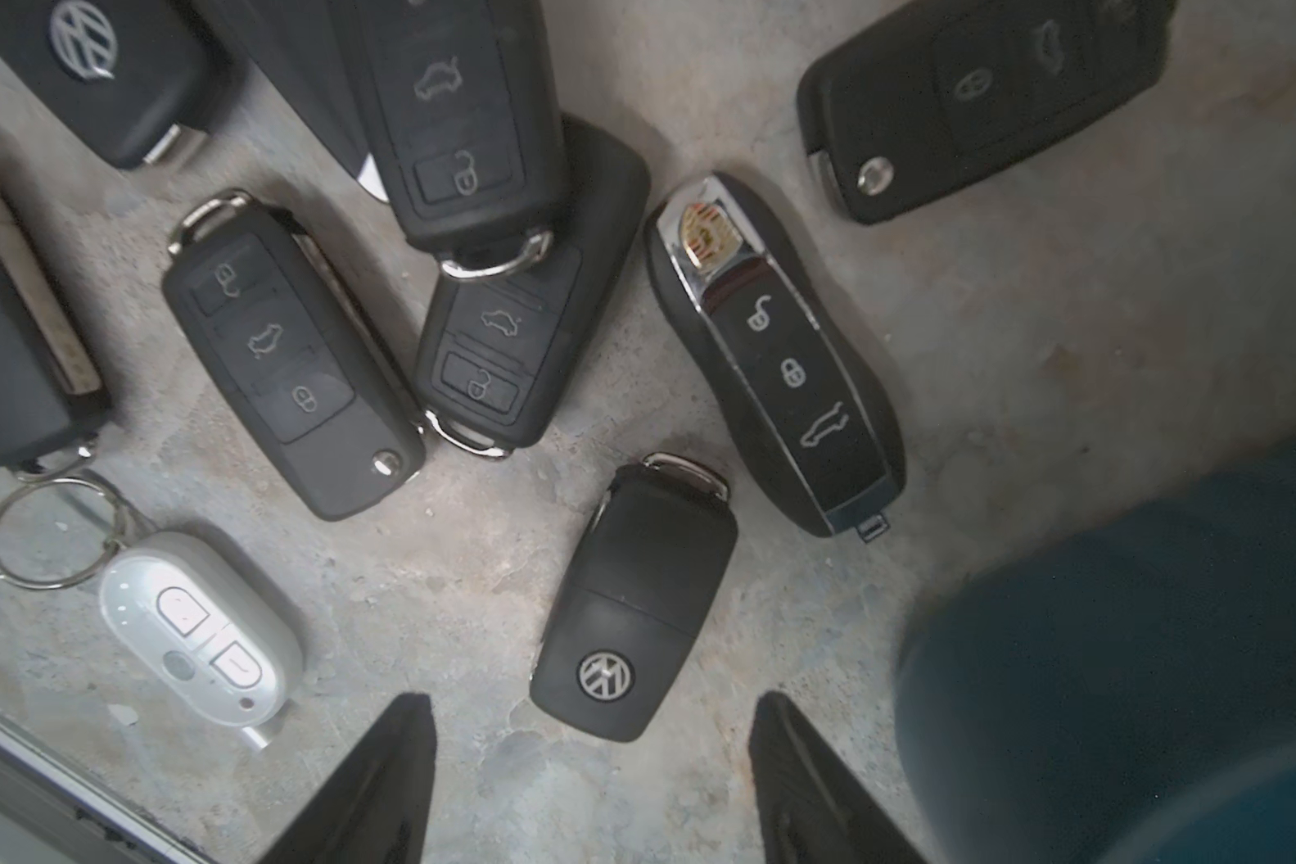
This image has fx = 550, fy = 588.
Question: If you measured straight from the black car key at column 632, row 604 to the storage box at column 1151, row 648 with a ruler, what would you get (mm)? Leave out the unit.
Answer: 97

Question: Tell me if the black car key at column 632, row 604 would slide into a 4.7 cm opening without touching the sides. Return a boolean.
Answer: true

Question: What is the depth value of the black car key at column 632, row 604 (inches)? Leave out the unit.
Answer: 5

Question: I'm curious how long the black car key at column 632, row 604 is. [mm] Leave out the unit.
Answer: 69

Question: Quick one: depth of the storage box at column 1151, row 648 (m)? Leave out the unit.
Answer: 0.10

